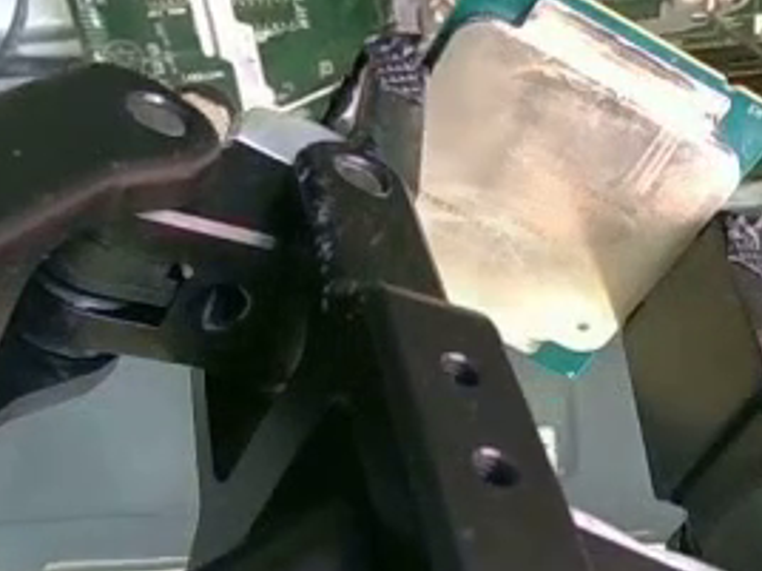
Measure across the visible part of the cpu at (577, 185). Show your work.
True size ≈ 4.1 cm
Edges: (421, 91), (681, 248)
Size in the image = √((681 - 421)² + (248 - 91)²) = 304 px
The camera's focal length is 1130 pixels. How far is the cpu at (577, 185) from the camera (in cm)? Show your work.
Depth = focal length × true size / size in the image = 1130 × 4.1 / 304 = 15.2 cm
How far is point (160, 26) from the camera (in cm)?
32.8
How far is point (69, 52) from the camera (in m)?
0.352
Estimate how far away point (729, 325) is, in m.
0.135
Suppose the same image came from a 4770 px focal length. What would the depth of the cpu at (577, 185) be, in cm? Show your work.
Depth = focal length × true size / size in the image = 4770 × 4.1 / 304 = 64.3 cm
